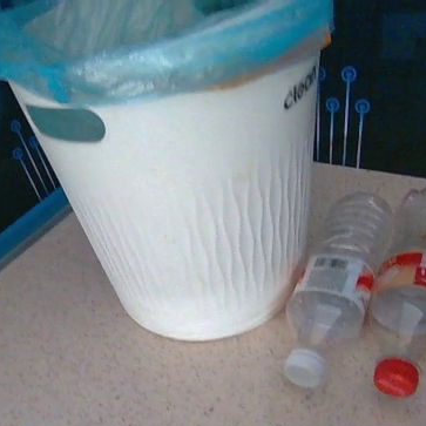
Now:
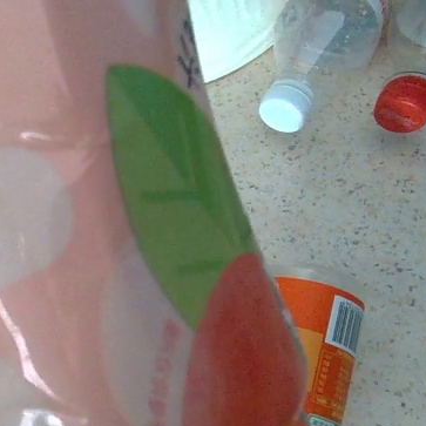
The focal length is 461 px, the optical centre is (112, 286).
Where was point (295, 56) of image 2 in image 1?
[308, 333]
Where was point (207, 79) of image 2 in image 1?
[230, 334]
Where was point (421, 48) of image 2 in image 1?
[398, 334]
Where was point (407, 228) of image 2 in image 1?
out of view
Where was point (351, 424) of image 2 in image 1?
out of view
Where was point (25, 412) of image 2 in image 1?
out of view
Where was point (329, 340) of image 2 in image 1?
out of view
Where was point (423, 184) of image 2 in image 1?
out of view
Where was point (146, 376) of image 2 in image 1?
out of view
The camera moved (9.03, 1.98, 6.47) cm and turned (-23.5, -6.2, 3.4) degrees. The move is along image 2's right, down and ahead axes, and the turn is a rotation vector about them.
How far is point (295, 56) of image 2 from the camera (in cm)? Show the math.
Same point in image 1: (308, 333)
Lens distortion: small
With the camera's turn undone = (308, 333) rotated by (23.5, 6.2, -3.4) degrees = (379, 121)
Shift in x = 379 - 295 = 84 px
Pixels from centre = 379 - 112 = 267 px
Depth = (focal length · move right - pixels from centre · move ahead) / shift = (461 · 9.03 - 267 · 6.47) / 84 = (4162.83 - 1727.49) / 84 = 2435.34 / 84 = 29.0 cm
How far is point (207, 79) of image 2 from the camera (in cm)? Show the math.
Same point in image 1: (230, 334)
Lens distortion: small
With the camera's turn undone = (230, 334) rotated by (23.5, 6.2, -3.4) degrees = (290, 129)
Shift in x = 290 - 207 = 83 px
Pixels from centre = 290 - 112 = 178 px
Depth = (focal length · move right - pixels from centre · move ahead) / shift = (461 · 9.03 - 178 · 6.47) / 83 = (4162.83 - 1151.66) / 83 = 3011.17 / 83 = 36.3 cm
